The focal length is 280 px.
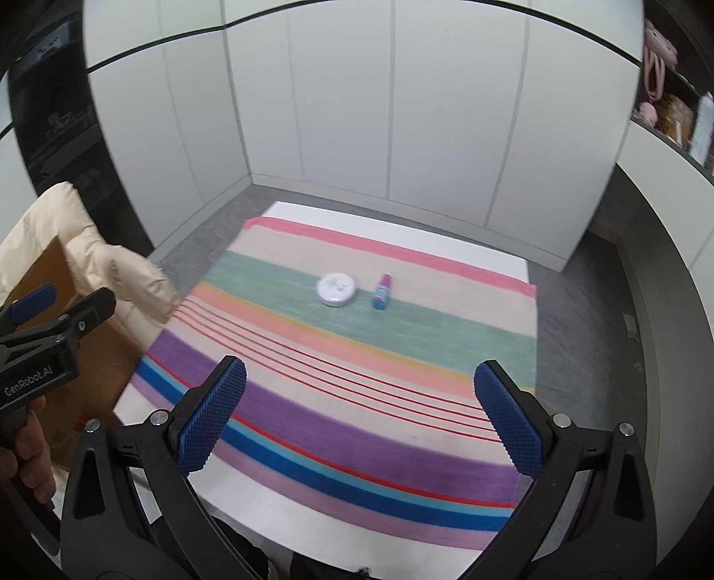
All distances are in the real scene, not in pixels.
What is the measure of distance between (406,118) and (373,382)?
3.240ft

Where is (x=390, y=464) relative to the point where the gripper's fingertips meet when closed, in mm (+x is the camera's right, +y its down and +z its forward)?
(35, 165, 123)

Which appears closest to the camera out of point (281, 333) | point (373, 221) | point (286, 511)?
point (286, 511)

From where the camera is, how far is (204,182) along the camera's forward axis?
1.25 meters

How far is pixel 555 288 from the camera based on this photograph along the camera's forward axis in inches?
38.62

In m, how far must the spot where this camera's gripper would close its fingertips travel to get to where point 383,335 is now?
0.24

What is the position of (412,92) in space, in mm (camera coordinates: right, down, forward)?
(206, -705, 836)

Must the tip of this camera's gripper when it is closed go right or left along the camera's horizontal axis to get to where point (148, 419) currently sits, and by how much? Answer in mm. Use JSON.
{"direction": "left", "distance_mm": 66}

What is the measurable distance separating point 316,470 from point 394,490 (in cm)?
8.8

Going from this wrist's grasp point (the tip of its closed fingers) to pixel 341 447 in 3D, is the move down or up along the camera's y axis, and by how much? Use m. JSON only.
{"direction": "down", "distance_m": 0.150}

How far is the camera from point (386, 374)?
1.073 feet

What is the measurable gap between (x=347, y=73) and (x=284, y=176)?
28.21 inches

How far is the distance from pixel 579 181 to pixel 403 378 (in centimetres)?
102.0

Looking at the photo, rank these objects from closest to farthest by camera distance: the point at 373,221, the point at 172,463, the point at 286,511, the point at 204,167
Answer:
the point at 172,463, the point at 286,511, the point at 373,221, the point at 204,167

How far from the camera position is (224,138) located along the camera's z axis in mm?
1240

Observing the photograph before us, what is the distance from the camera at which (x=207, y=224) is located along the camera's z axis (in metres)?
1.32

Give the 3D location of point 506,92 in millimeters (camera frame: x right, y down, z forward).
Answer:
(511, -648, 673)

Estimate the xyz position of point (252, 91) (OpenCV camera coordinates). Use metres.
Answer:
(-0.539, -0.973, 1.087)

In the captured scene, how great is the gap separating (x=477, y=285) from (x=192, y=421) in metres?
0.43

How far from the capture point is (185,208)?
119.3 centimetres

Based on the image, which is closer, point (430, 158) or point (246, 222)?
point (246, 222)

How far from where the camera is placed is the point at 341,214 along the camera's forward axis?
54.6 cm

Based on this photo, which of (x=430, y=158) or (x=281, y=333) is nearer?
(x=281, y=333)

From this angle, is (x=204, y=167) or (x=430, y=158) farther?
(x=204, y=167)

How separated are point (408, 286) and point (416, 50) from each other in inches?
34.75

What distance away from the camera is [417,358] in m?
0.34

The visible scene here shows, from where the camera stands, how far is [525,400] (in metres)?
0.07
